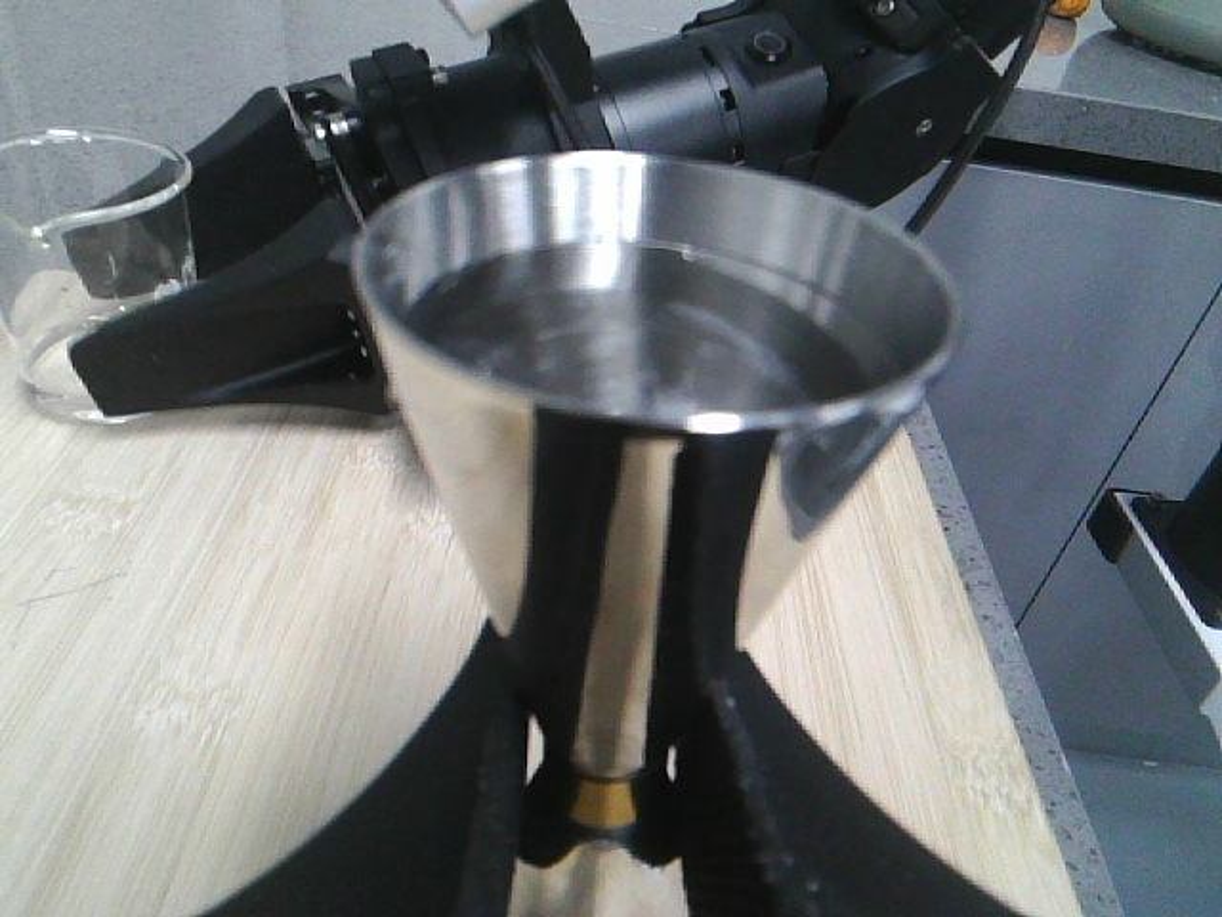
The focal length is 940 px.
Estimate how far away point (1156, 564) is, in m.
0.374
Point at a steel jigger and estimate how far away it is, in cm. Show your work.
Position in the image: (652, 358)
Edge pixels: (612, 151), (612, 851)
Apparent size = 851 - 151 = 700 px
Actual size: about 7.6 cm
Distance from the camera = focal length * actual size / apparent size = 940 * 7.6 / 700 = 10.2 cm
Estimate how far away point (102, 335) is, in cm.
22.0
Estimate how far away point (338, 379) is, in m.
0.242
